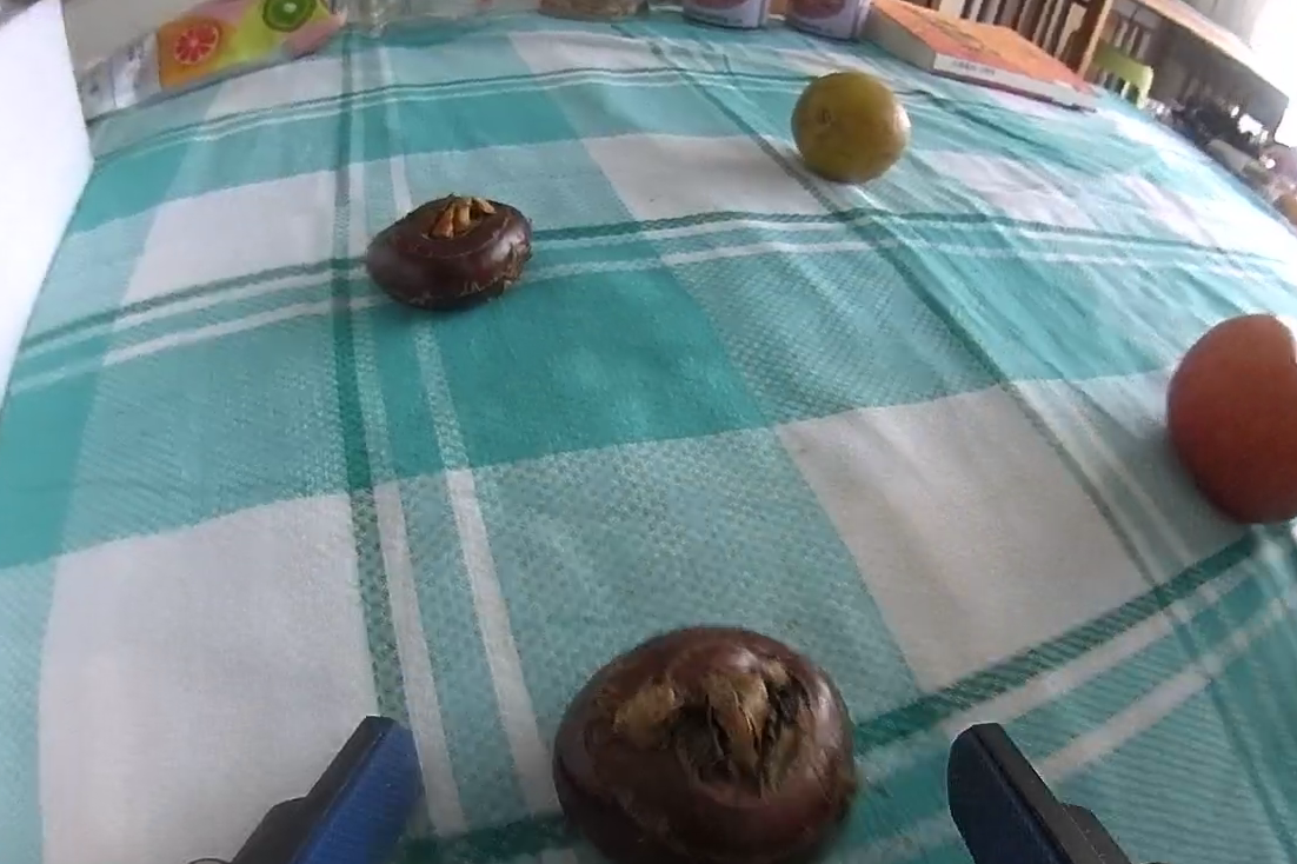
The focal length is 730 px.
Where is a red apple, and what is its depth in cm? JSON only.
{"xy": [1258, 427], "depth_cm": 16.1}
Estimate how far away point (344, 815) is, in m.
0.085
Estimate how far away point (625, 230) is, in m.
0.225
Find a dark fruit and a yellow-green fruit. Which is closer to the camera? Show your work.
Dark fruit: at (702, 757), depth ≈ 9.8 cm
Yellow-green fruit: at (846, 125), depth ≈ 25.2 cm
Compare the depths: 9.8 < 25.2
Closer to the camera: dark fruit
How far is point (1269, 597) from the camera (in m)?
0.167
